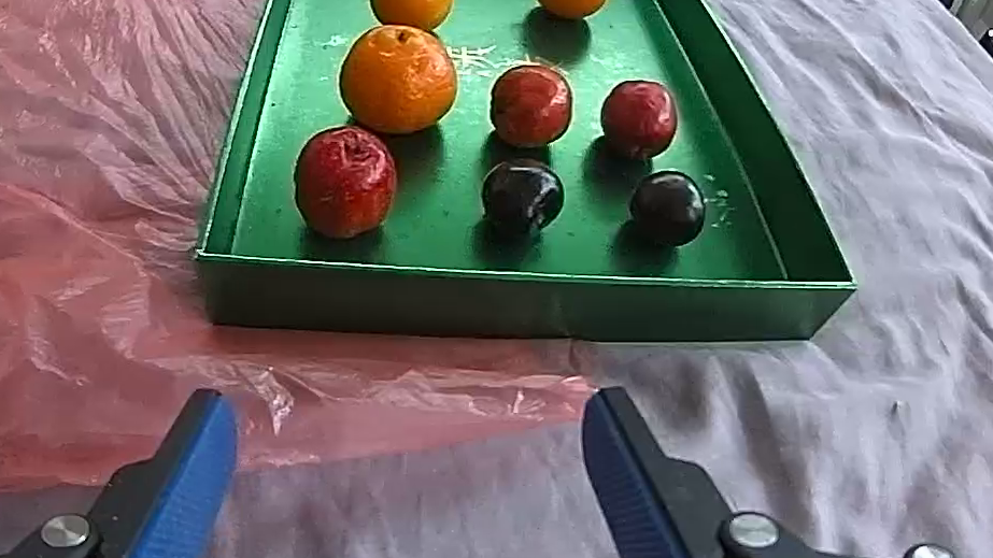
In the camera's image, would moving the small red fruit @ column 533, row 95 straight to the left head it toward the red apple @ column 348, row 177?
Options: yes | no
yes
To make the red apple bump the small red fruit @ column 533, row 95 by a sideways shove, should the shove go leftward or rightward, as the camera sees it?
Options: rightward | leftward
rightward
